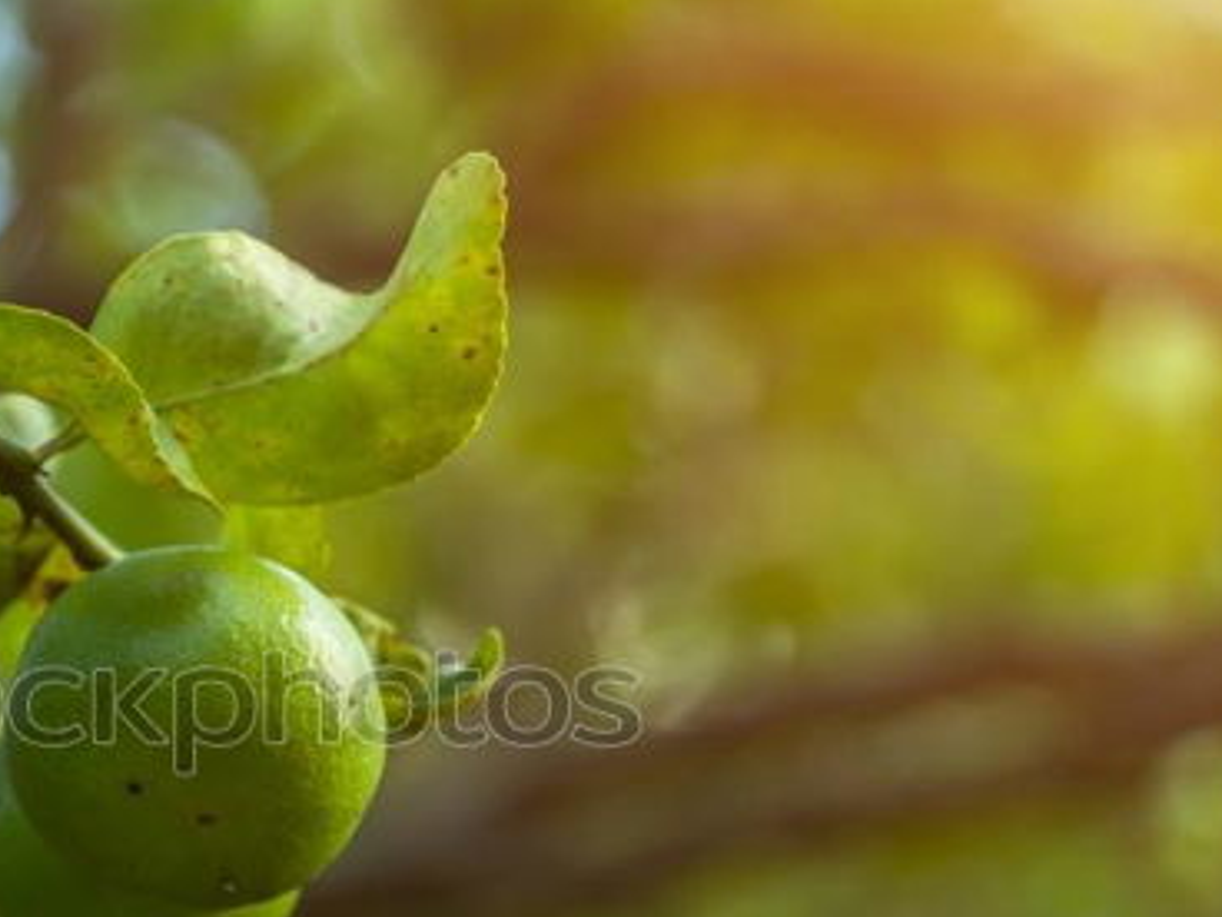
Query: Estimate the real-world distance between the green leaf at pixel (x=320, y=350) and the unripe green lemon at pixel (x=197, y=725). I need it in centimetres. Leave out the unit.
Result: 5.2
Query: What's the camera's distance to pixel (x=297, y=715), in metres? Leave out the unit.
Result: 0.429
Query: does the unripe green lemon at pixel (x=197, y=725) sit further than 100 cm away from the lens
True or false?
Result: false
